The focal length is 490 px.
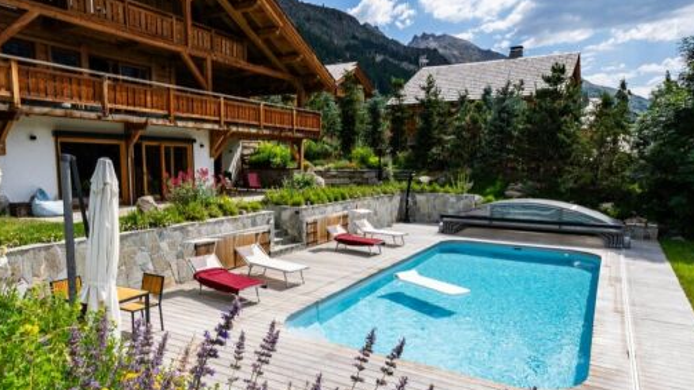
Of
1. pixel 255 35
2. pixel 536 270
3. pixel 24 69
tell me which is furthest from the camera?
pixel 255 35

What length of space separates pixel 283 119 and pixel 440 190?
660 centimetres

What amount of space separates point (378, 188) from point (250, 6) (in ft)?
26.6

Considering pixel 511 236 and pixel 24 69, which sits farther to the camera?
pixel 511 236

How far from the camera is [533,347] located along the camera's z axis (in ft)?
26.1

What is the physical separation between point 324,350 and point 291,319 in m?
1.58

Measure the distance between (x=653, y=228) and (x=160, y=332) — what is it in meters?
14.8

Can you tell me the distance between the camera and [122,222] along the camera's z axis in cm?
871

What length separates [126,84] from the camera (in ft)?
42.7

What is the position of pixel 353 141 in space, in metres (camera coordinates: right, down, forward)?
(0.35, -3.20, 30.36)

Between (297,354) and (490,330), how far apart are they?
4.31 m

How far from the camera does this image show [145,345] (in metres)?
2.55

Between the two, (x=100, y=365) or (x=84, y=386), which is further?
(x=100, y=365)

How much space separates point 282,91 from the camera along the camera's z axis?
22.6m

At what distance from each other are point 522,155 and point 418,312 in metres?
15.4

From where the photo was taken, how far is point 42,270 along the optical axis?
6896 millimetres

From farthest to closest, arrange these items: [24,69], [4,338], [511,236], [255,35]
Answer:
[255,35] → [511,236] → [24,69] → [4,338]

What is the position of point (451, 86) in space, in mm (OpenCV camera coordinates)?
(7729, -8002, 37690)

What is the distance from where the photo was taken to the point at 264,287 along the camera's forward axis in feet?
29.4

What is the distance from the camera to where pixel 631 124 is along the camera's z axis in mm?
20606

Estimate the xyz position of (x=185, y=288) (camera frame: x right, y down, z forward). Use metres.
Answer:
(-2.98, 1.74, 8.80)

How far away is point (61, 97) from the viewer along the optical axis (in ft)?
37.2

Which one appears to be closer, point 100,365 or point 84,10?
point 100,365
